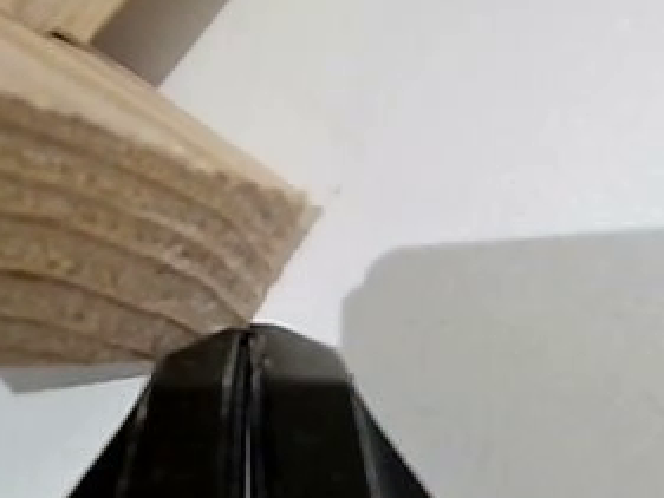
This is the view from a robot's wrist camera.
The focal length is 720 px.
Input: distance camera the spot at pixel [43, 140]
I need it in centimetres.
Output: 7.1
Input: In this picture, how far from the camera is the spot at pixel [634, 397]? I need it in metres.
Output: 0.096
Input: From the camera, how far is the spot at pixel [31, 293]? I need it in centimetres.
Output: 7.8
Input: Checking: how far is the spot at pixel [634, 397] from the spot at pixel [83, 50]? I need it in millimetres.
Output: 94
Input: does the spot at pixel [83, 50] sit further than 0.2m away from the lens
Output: no
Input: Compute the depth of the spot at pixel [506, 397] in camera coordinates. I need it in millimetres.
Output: 100
